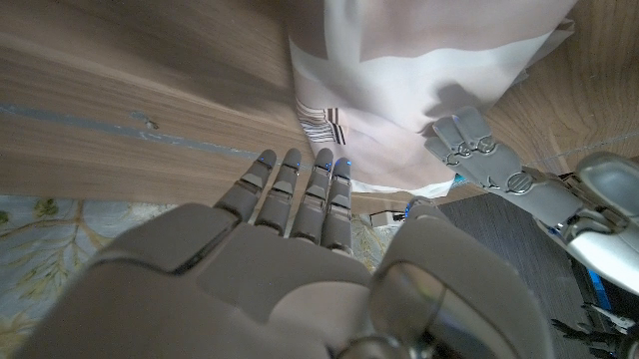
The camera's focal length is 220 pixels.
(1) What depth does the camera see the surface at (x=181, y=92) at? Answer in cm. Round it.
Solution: 18
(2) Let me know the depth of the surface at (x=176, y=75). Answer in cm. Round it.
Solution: 16
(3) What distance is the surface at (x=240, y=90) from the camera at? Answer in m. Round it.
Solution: 0.18
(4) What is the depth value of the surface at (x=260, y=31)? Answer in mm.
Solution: 138
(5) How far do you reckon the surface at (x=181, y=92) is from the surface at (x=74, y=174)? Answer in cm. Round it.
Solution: 24
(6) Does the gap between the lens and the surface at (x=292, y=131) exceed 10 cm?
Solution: yes
